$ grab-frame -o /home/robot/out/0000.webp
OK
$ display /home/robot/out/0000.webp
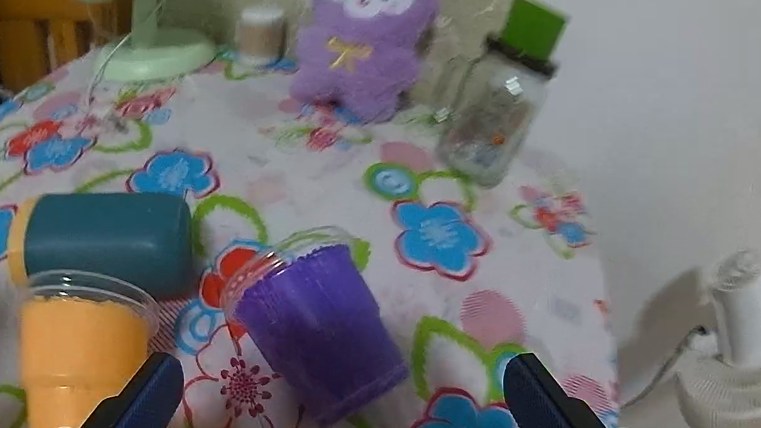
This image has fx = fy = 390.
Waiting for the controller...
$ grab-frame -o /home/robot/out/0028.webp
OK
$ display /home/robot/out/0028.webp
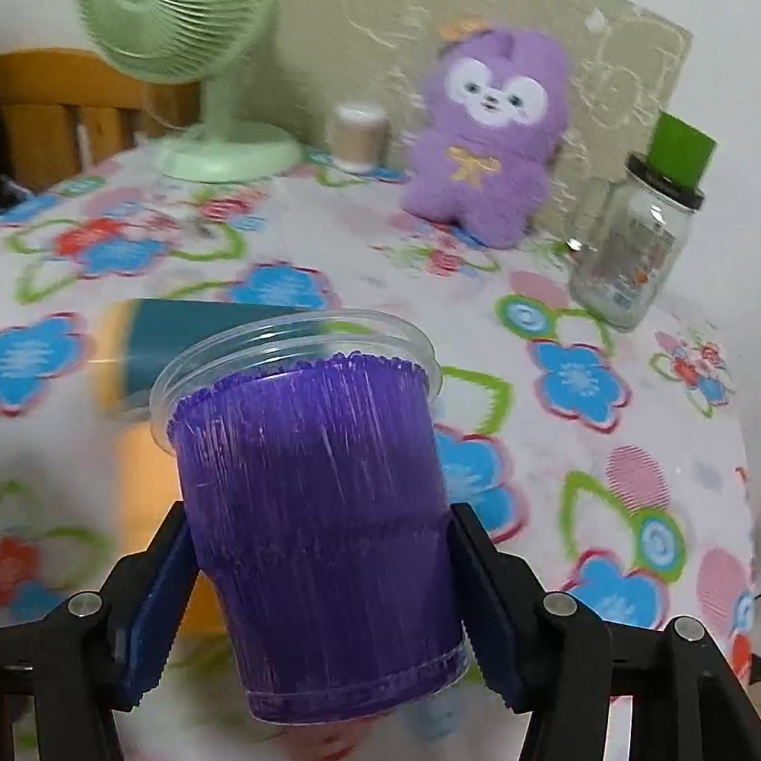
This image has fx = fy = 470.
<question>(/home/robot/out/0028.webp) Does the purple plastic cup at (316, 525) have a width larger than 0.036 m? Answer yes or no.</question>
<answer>Yes.</answer>
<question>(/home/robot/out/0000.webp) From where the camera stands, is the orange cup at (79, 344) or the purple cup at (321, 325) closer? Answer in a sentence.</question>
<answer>Comparing the orange cup at (79, 344) and the purple cup at (321, 325), the smaller distance from the camera belongs to the orange cup.</answer>
